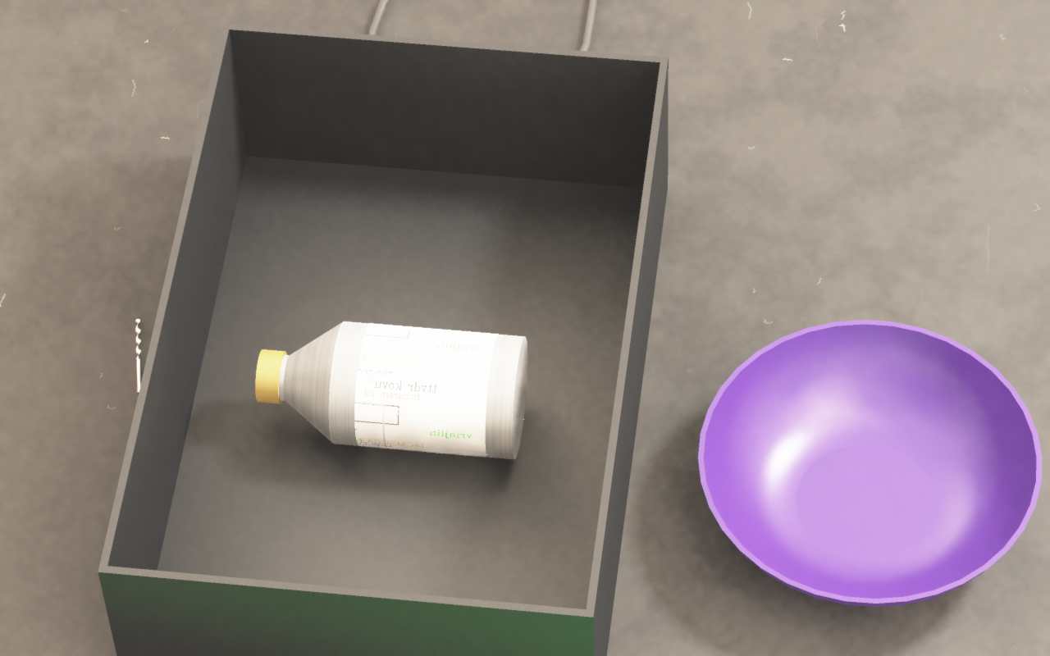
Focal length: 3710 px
The bowl at (869, 462) to pixel (438, 438), how far (metres)?
0.25
The bottle at (405, 388) to pixel (604, 77), how far (metres)?
0.23
Pixel (289, 649) to pixel (385, 390), how far (metres)?
0.17
